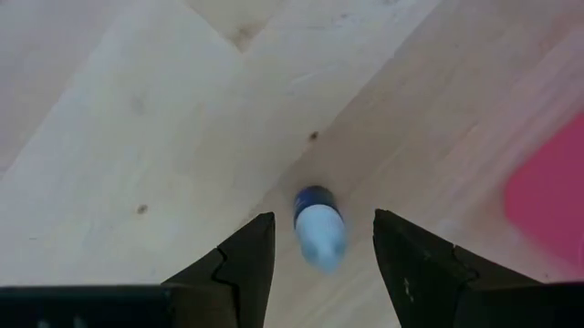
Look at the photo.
**Measure the gap from the fingertips to the small blue bottle. Roughly is fine.**
Around 13mm to the small blue bottle.

